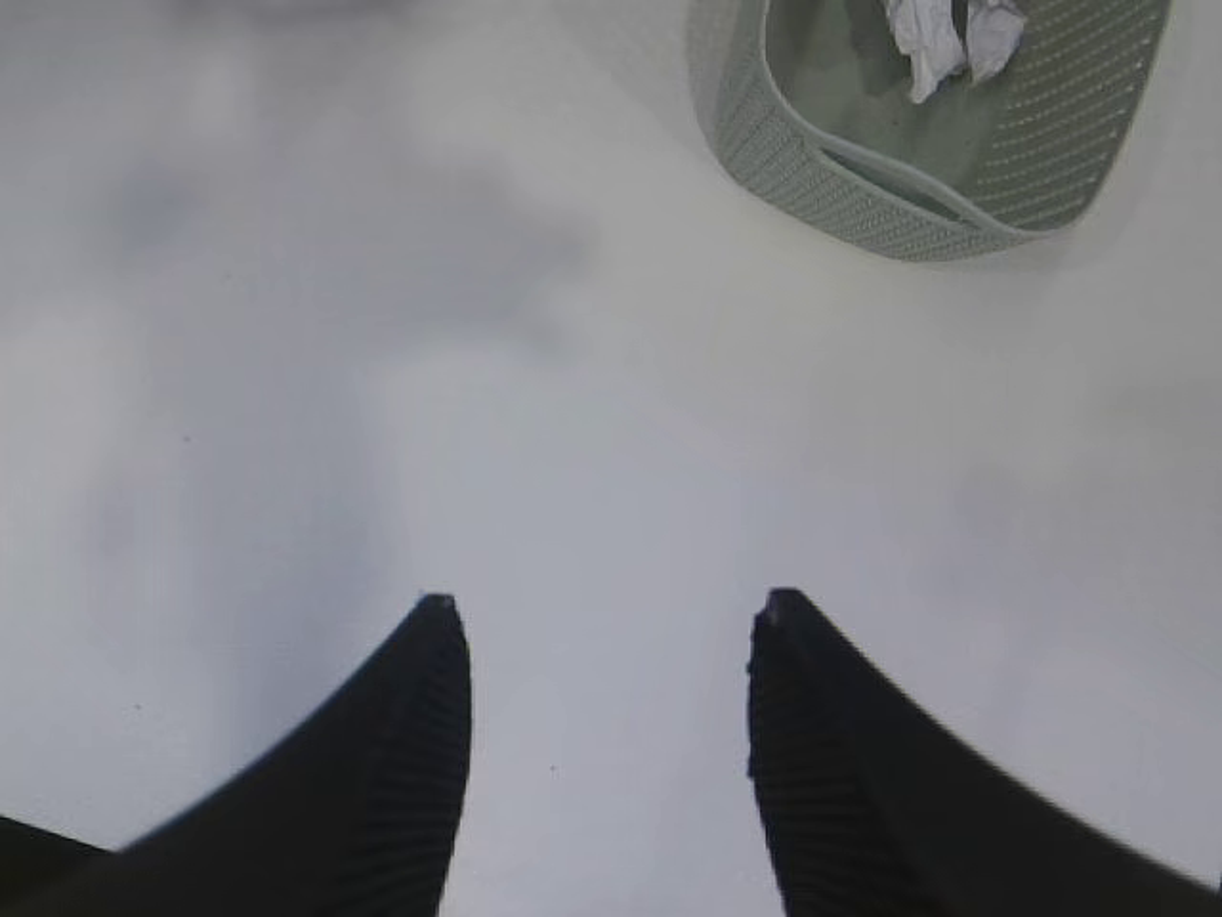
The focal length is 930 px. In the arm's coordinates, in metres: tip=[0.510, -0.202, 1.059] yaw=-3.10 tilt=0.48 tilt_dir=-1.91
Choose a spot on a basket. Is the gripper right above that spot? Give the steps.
Basket: pixel (898, 182)
Where the gripper would land: (469, 493)
Error right in the image ≈ 0.155 m
Error up in the image ≈ 0.117 m
Image right, in the arm's axes = (cos(yaw), sin(yaw)) = (cos(-3.10), sin(-3.10)) = (-0.999, -0.042)
Image up, in the arm's axes = (-sin(yaw), cos(yaw)) = (0.042, -0.999)
Move = error right × image right + error up × image up = 0.155 × (-0.999, -0.042) + 0.117 × (0.042, -0.999) = (-0.150, -0.123) m
Goal = tip + move = (0.510, -0.202) + (-0.150, -0.123) = (0.360, -0.325) m
Distance to move = √((-0.150)² + (-0.123)²) = 0.194 m
Lined up (within 0.02 m)? 0.194 ≥ 0.02, so no
